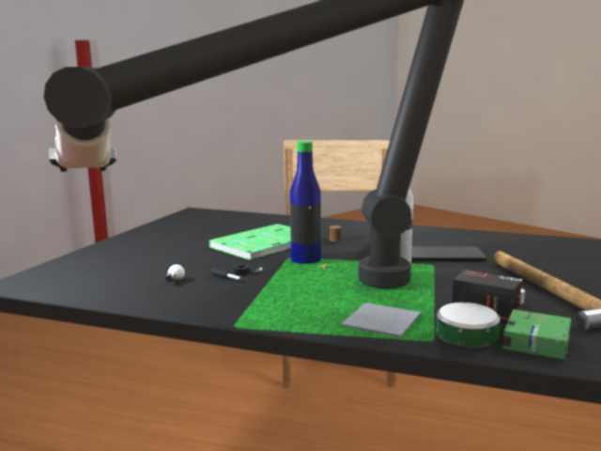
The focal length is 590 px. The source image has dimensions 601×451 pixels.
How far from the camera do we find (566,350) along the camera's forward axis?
0.758 metres

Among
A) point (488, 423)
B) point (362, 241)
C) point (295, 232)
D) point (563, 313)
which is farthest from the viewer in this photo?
point (488, 423)

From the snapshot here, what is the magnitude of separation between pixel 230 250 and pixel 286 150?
1.156 m

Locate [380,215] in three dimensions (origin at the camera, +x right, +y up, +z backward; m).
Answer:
(0.133, 0.016, -0.977)

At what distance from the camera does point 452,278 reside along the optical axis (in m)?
1.051

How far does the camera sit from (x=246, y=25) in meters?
0.796

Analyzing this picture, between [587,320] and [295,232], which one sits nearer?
[587,320]

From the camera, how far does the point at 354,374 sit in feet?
7.357

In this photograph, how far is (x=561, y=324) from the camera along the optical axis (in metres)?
0.785

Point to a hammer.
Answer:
[577,298]

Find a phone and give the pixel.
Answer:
(447, 254)

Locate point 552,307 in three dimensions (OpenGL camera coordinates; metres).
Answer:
(0.396, -0.129, -0.911)

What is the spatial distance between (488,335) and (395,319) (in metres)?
0.144

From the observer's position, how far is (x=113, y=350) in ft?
8.161

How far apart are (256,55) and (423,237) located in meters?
0.668

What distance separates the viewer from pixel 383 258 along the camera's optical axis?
3.311 feet

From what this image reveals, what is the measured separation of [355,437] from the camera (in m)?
1.853

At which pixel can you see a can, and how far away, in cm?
[468,325], 77.2 cm

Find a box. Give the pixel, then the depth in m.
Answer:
(537, 334), 0.759 m

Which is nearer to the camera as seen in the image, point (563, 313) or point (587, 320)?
point (587, 320)

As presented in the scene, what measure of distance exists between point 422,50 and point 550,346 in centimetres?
49.3
